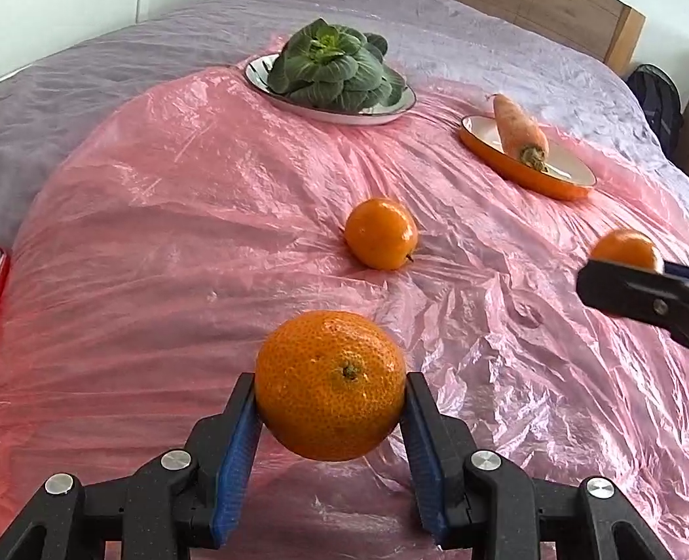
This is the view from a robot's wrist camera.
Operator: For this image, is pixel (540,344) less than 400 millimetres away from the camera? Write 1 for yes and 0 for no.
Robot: 1
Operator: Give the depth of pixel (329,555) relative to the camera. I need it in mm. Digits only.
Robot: 111
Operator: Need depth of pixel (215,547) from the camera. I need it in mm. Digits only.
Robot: 63
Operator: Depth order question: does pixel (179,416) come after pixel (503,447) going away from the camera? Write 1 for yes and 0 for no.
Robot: 0
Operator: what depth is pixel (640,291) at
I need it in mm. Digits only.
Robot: 110
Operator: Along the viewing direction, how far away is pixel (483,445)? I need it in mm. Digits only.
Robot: 154
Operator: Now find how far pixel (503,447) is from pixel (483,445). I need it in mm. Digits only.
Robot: 10
